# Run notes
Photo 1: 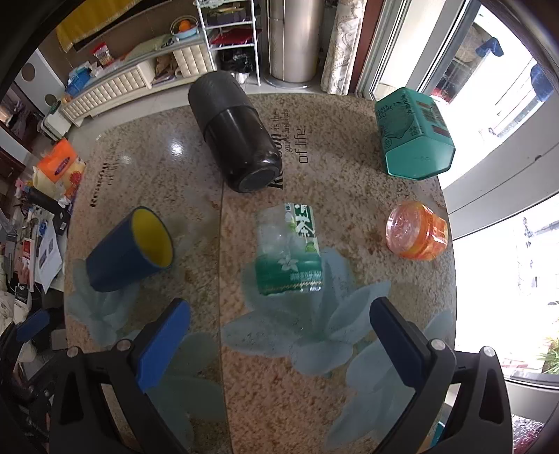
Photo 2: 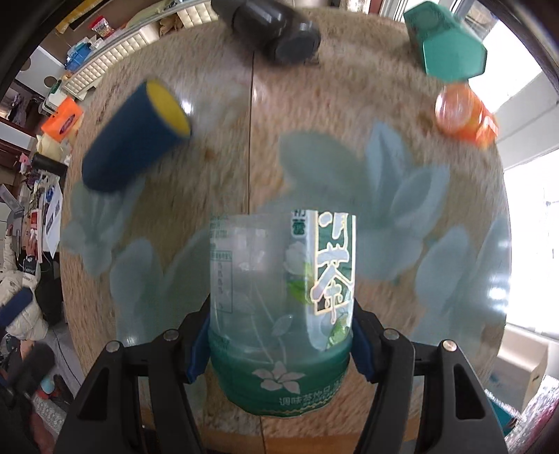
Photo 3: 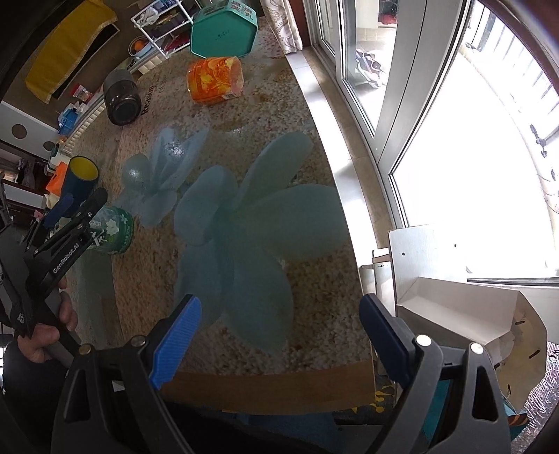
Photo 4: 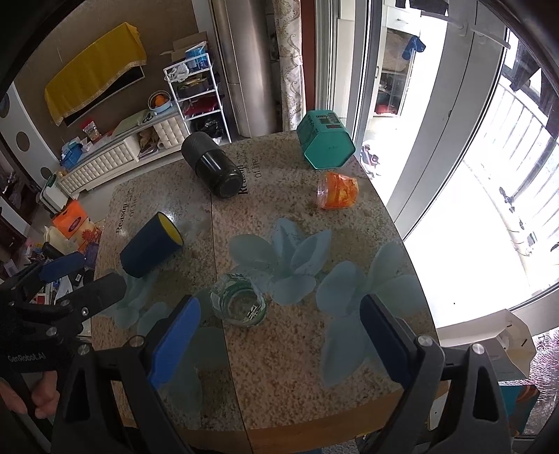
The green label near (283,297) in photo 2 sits 6 centimetres from the camera.
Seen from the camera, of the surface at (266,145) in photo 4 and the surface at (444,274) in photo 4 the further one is the surface at (444,274) in photo 4.
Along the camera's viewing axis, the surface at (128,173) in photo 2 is 16 centimetres out.
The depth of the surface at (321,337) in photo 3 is 17 centimetres.
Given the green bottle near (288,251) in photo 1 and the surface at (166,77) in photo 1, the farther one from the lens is the surface at (166,77) in photo 1.
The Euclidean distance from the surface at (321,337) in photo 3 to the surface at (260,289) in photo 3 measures 7 centimetres.
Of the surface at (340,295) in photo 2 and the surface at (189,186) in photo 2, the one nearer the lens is the surface at (340,295) in photo 2.
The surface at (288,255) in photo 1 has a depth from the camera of 17 centimetres.
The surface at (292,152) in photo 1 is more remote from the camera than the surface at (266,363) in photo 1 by 6 centimetres.
